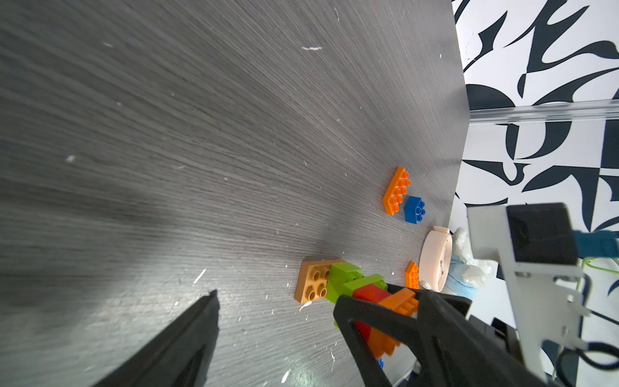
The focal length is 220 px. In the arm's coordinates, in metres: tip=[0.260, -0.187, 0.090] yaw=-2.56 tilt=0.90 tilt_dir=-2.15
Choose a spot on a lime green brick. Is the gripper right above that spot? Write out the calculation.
Lime green brick: at (345, 272)
Going straight down, the gripper lands at: (229, 255)
Gap right in the picture ≈ 0.097 m
Gap up in the picture ≈ -0.041 m
Picture right, in the arm's axes = (cos(yaw), sin(yaw)) = (cos(-2.56), sin(-2.56)) = (-0.836, -0.549)
Picture up, in the arm's axes = (-sin(yaw), cos(yaw)) = (0.549, -0.836)
Move = gap right · picture right + gap up · picture up = 0.097 · (-0.836, -0.549) + (-0.041) · (0.549, -0.836) = (-0.104, -0.019) m
Goal = tip + move = (0.260, -0.187) + (-0.104, -0.019) = (0.156, -0.206) m
Length of the move = √((-0.104)² + (-0.019)²) = 0.106 m
Lined up (within 0.02 m)? 0.106 ≥ 0.02, so no
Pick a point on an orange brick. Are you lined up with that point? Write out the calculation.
Orange brick: at (392, 199)
Going straight down, the gripper lands at: (229, 255)
Gap right in the picture ≈ 0.232 m
Gap up in the picture ≈ 0.001 m
Picture right, in the arm's axes = (cos(yaw), sin(yaw)) = (cos(-2.56), sin(-2.56)) = (-0.836, -0.549)
Picture up, in the arm's axes = (-sin(yaw), cos(yaw)) = (0.549, -0.836)
Move = gap right · picture right + gap up · picture up = 0.232 · (-0.836, -0.549) + 0.001 · (0.549, -0.836) = (-0.193, -0.128) m
Goal = tip + move = (0.260, -0.187) + (-0.193, -0.128) = (0.067, -0.315) m
Length of the move = √((-0.193)² + (-0.128)²) = 0.232 m
Lined up (within 0.02 m)? 0.232 ≥ 0.02, so no
